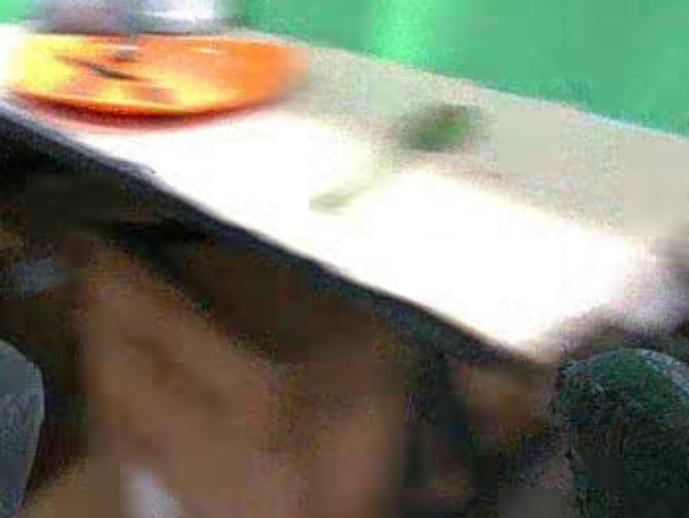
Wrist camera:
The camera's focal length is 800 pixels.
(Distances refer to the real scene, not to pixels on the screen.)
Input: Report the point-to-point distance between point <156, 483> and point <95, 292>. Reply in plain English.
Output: ~8.3 in
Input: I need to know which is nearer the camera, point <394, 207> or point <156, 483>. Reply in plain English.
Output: Point <394, 207>, it seems.
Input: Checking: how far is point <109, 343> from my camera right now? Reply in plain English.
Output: Depth: 32.3 in.
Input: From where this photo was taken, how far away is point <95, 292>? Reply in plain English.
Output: It's 32.1 in away.
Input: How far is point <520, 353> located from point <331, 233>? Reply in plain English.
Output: It comes to 4.4 in.
